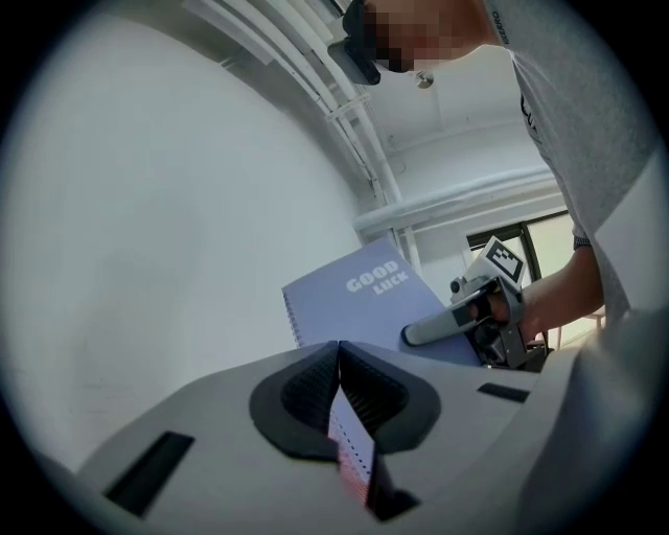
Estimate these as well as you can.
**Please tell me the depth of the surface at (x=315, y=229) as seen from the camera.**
Around 0.88 m.

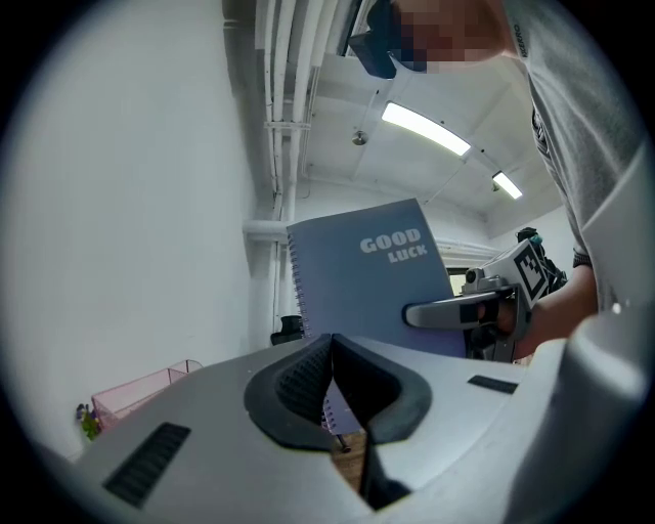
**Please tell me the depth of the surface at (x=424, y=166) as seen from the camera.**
Around 2.01 m.

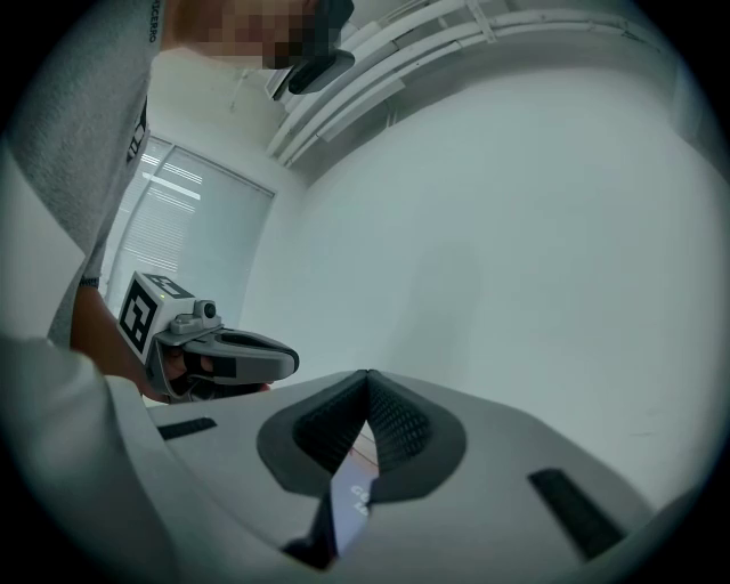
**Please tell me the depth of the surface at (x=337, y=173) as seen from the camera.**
Around 1.12 m.

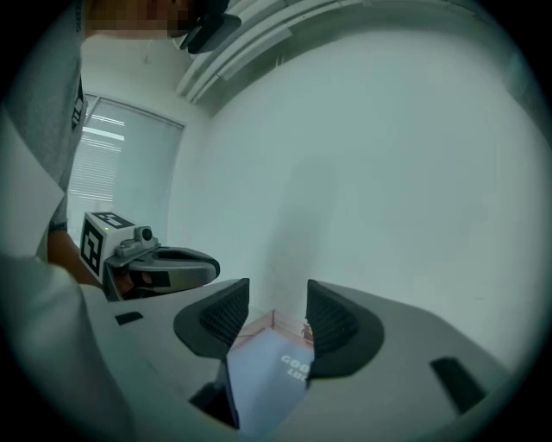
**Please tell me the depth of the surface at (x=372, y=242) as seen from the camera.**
Around 0.36 m.

